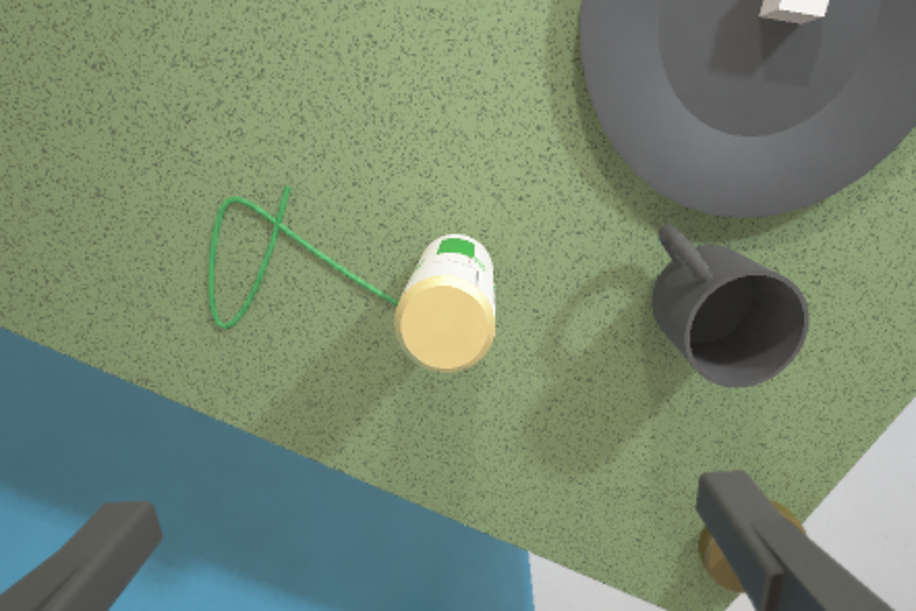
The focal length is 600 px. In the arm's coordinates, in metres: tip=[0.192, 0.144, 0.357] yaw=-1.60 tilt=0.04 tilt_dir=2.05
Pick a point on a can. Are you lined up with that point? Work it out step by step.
Can: at (448, 305)
Spot straight below the gripper: (471, 231)
Error right in the image ≈ -0.010 m
Error up in the image ≈ -0.016 m
Image right, in the arm's axes = (cos(yaw), sin(yaw)) = (cos(-1.60), sin(-1.60)) = (-0.029, -1.000)
Image up, in the arm's axes = (-sin(yaw), cos(yaw)) = (1.000, -0.029)
Move = error right × image right + error up × image up = -0.010 × (-0.029, -1.000) + (-0.016) × (1.000, -0.029) = (-0.016, 0.010) m
Goal = tip + move = (0.192, 0.144) + (-0.016, 0.010) = (0.176, 0.154) m
Length of the move = √((-0.016)² + 0.010²) = 0.019 m
Lined up (within 0.02 m)? 0.019 < 0.02, so yes
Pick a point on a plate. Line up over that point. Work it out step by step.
Plate: at (757, 79)
Spot straight below the gripper: (471, 231)
Error right in the image ≈ 0.187 m
Error up in the image ≈ 0.089 m
Image right, in the arm's axes = (cos(yaw), sin(yaw)) = (cos(-1.60), sin(-1.60)) = (-0.029, -1.000)
Image up, in the arm's axes = (-sin(yaw), cos(yaw)) = (1.000, -0.029)
Move = error right × image right + error up × image up = 0.187 × (-0.029, -1.000) + 0.089 × (1.000, -0.029) = (0.084, -0.190) m
Goal = tip + move = (0.192, 0.144) + (0.084, -0.190) = (0.276, -0.046) m
Length of the move = √(0.084² + (-0.190)²) = 0.208 m
Lined up before moving (within 0.02 m)? 0.208 ≥ 0.02, so no
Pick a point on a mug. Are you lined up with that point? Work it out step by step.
Mug: at (732, 317)
Spot straight below the gripper: (471, 231)
Error right in the image ≈ 0.191 m
Error up in the image ≈ -0.069 m
Image right, in the arm's axes = (cos(yaw), sin(yaw)) = (cos(-1.60), sin(-1.60)) = (-0.029, -1.000)
Image up, in the arm's axes = (-sin(yaw), cos(yaw)) = (1.000, -0.029)
Move = error right × image right + error up × image up = 0.191 × (-0.029, -1.000) + (-0.069) × (1.000, -0.029) = (-0.075, -0.189) m
Goal = tip + move = (0.192, 0.144) + (-0.075, -0.189) = (0.117, -0.045) m
Length of the move = √((-0.075)² + (-0.189)²) = 0.203 m
Lined up (within 0.02 m)? 0.203 ≥ 0.02, so no
